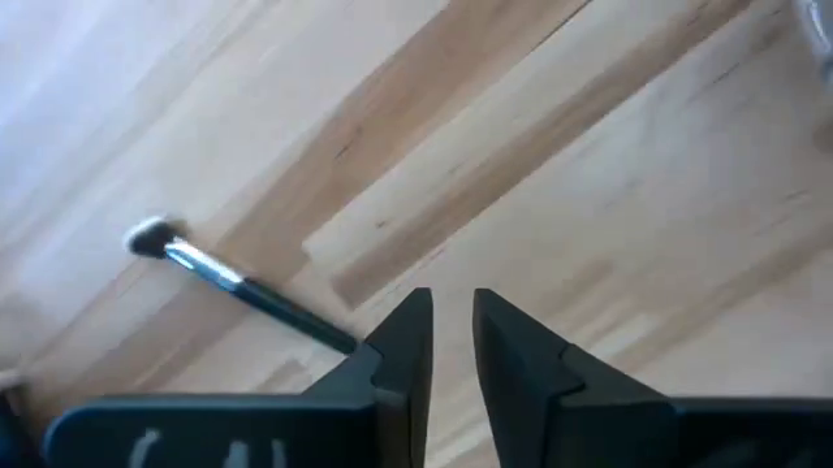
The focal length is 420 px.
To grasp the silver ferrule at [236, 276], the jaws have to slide left.
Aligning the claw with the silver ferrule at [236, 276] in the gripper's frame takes 10.7 cm to the left and 3.9 cm down.
